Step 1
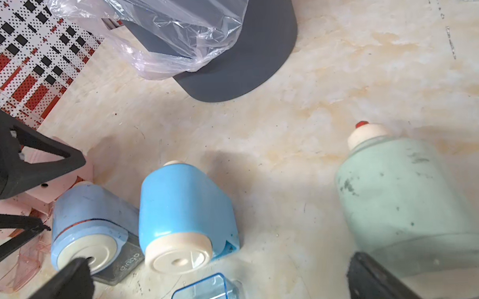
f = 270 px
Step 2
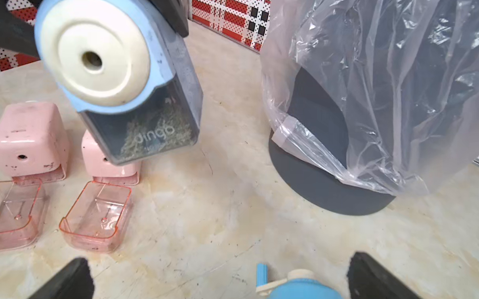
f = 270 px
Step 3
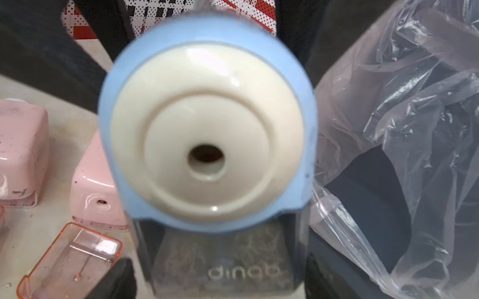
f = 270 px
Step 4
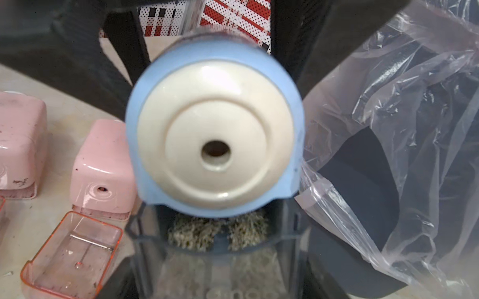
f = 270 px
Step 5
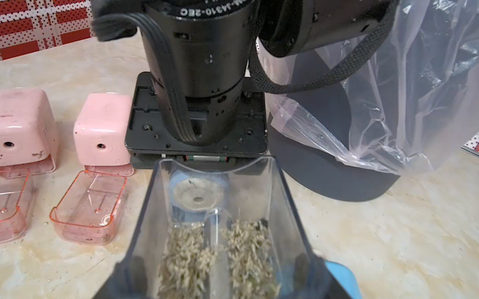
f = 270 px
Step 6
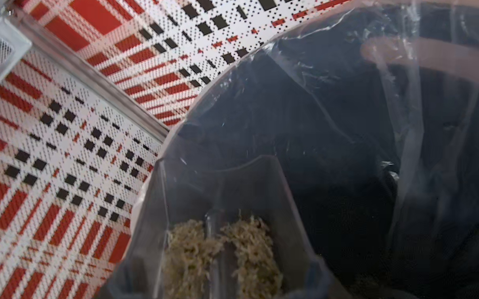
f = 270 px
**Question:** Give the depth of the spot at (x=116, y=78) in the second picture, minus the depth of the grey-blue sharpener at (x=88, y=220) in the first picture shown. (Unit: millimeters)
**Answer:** -119

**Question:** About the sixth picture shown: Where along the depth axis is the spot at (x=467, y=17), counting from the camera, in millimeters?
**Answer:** 136

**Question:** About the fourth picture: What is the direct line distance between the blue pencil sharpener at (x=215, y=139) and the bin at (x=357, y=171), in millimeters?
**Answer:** 220

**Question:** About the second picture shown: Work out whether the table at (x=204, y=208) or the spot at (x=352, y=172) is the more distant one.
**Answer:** table at (x=204, y=208)

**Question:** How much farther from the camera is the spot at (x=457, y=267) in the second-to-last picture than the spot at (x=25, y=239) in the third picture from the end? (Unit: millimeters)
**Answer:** 108

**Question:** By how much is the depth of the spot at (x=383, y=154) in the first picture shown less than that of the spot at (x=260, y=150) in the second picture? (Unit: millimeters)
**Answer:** 278

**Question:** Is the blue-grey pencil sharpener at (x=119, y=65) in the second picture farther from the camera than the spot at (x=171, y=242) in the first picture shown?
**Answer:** no

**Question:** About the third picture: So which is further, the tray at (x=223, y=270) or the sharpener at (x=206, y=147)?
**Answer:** tray

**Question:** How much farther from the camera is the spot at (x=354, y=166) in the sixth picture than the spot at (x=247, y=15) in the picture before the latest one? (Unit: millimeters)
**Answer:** 145

